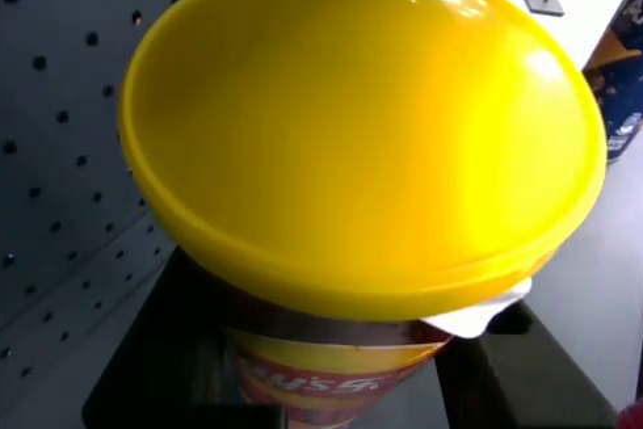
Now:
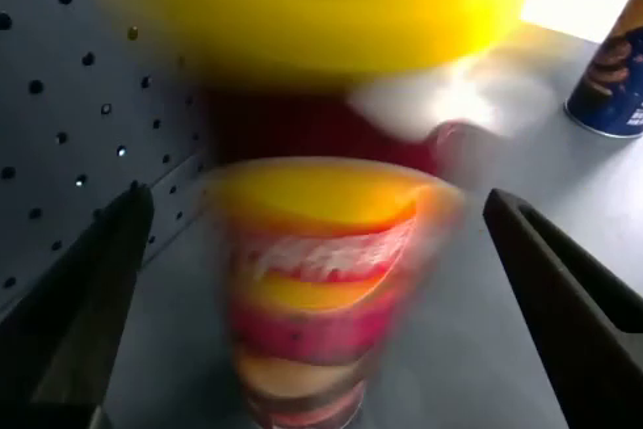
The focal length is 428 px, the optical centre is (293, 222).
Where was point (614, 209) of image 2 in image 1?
[590, 228]
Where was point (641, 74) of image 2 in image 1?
[613, 104]
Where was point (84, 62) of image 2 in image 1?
[105, 91]
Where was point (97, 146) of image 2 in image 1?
[114, 165]
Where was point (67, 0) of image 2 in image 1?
[93, 38]
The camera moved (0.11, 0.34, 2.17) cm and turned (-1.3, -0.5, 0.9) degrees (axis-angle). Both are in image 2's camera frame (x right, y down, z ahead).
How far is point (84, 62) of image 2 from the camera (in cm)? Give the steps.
Same point in image 1: (105, 91)
Lens distortion: small
Corrected for the turn = (105, 91) rotated by (1.3, 0.5, -0.9) degrees = (106, 84)
Shift in x = 106 - 84 = 22 px
Pixels from centre = 106 - 293 = -187 px
Depth = (focal length × move right - pixels from centre × move ahead) / shift = (428 × 0.11 - (-187) × 2.17) / 22 = (47.08 - (-405.79)) / 22 = 452.87 / 22 = 20.6 cm
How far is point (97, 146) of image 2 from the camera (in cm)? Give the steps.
Same point in image 1: (114, 165)
Lens distortion: small
Corrected for the turn = (114, 165) rotated by (1.3, 0.5, -0.9) degrees = (117, 158)
Shift in x = 117 - 97 = 20 px
Pixels from centre = 117 - 293 = -176 px
Depth = (focal length × move right - pixels from centre × move ahead) / shift = (428 × 0.11 - (-176) × 2.17) / 20 = (47.08 - (-381.92)) / 20 = 429 / 20 = 21.4 cm
